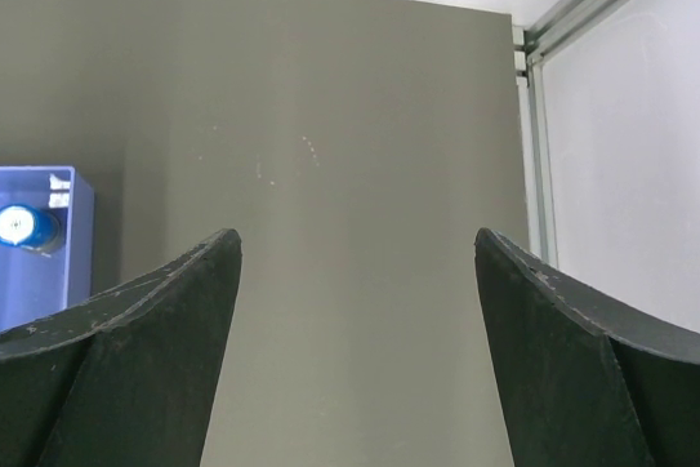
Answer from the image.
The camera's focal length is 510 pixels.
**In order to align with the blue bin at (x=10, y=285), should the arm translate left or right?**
left

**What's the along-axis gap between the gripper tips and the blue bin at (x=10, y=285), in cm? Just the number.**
9.0

